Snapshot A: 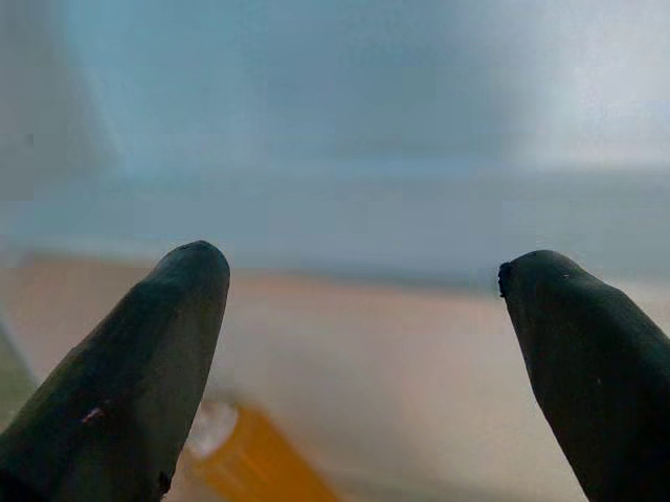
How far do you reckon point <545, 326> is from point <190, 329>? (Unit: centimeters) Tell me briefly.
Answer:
Around 6.7 cm.
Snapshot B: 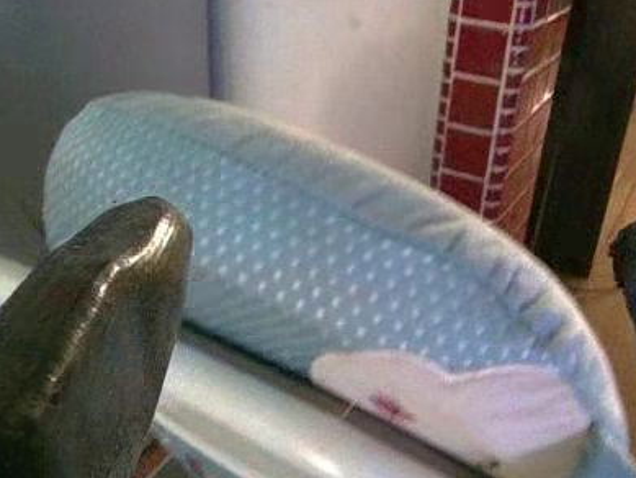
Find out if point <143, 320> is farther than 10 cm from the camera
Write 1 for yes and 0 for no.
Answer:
0
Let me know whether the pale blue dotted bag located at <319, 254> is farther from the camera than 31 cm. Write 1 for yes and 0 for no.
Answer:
0
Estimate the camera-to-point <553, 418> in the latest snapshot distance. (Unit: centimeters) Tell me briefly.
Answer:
About 21.6 cm.
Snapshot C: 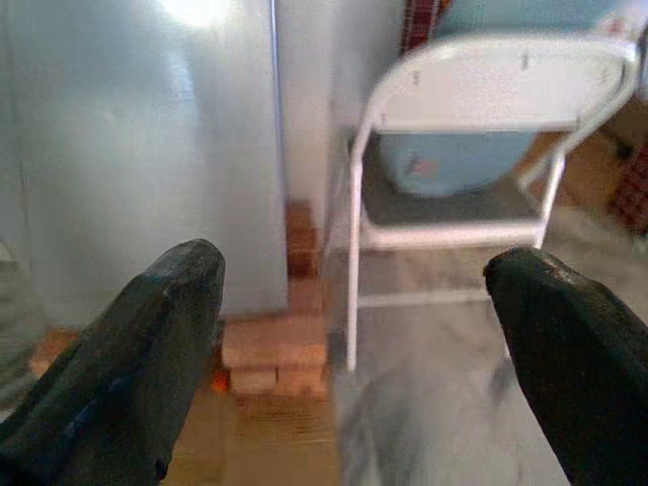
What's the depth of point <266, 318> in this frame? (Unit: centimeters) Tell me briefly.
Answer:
Maybe 84.4 cm.
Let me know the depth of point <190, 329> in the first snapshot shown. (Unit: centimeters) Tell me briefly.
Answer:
I'd say 7.4 cm.
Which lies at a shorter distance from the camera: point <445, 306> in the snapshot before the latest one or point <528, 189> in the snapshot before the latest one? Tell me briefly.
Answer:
Looks like point <445, 306> in the snapshot before the latest one.
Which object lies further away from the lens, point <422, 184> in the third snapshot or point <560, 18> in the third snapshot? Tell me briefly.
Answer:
Point <422, 184> in the third snapshot, it's more distant.
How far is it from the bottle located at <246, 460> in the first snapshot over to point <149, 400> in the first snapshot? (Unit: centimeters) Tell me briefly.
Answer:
approx 26.1 cm
